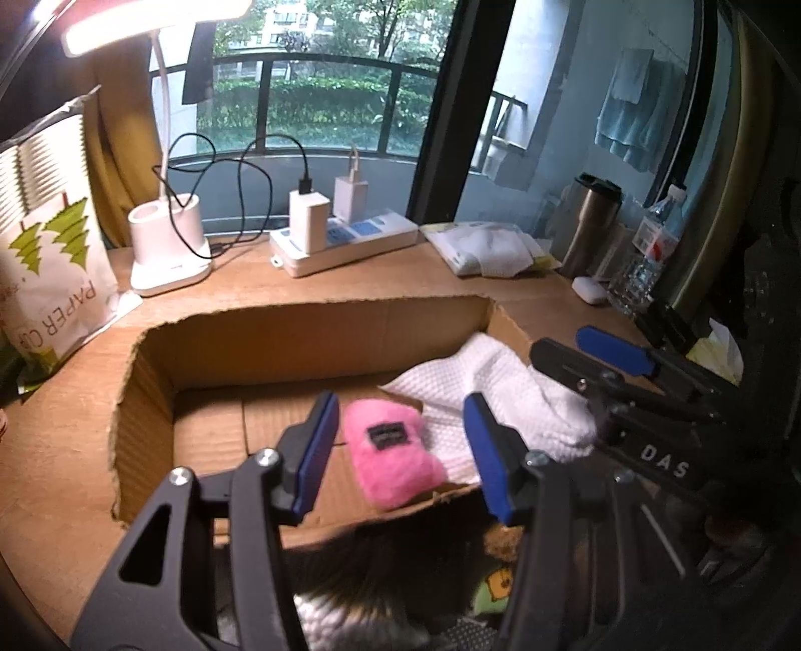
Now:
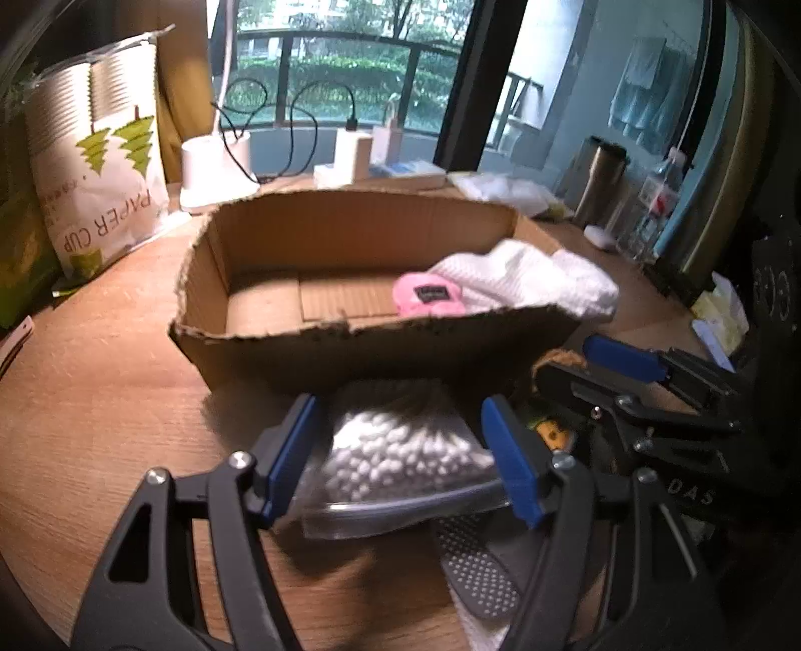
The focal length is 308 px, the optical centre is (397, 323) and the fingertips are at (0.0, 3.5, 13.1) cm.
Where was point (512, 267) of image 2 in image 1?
[483, 375]
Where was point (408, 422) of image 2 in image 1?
[344, 602]
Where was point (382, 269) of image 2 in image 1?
[335, 381]
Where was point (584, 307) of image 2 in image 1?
[559, 450]
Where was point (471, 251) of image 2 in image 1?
[436, 355]
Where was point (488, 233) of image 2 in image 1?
[457, 328]
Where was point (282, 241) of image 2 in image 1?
[220, 362]
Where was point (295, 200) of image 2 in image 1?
[227, 318]
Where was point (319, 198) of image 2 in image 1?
[254, 314]
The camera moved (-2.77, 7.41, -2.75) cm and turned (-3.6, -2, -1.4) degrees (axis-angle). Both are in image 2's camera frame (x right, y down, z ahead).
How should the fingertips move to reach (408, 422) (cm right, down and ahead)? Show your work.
Match in image 1: (344, 602)
Lens distortion: too large to triangulate
Depth ≈ 12.4 cm
Right of the camera = (x − centre x) × depth ÷ focal length = (408 − 397) × 12.4 ÷ 308 = 0.4 cm
Down from the camera = (y − centre y) × depth ÷ focal length = (422 − 323) × 12.4 ÷ 308 = 4.0 cm
Offset = (right, down, depth) − fingertips = (0.4, 4.0, 12.4) − (0.0, 3.5, 13.1) = (0.4, 0.5, -0.7) cm
Is that point where the fingertips would close? yes
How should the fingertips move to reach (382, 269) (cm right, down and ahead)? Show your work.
Match in image 1: (335, 381)
Lens distortion: small
With the camera's turn undone = (335, 381) rotated by (3.6, 2, 1.4) degrees = (346, 359)
Shift in y = 359 − 269 = 90 px
Pixels from centre = 359 − 323 = 36 px
Depth = (focal length × move down − pixels from centre × move ahead) ÷ shift = (308 × 7.41 − 36 × (-2.75)) ÷ 90 = (2282.28 − (-99)) ÷ 90 = 2381.28 ÷ 90 = 26.5 cm
Right of the camera = (x − centre x) × depth ÷ focal length = (382 − 397) × 26.5 ÷ 308 = -1.3 cm
Down from the camera = (y − centre y) × depth ÷ focal length = (269 − 323) × 26.5 ÷ 308 = -4.6 cm
Offset = (right, down, depth) − fingertips = (-1.3, -4.6, 26.5) − (0.0, 3.5, 13.1) = (-1.3, -8.1, 13.4) cm
Is that point where the fingertips would close? no
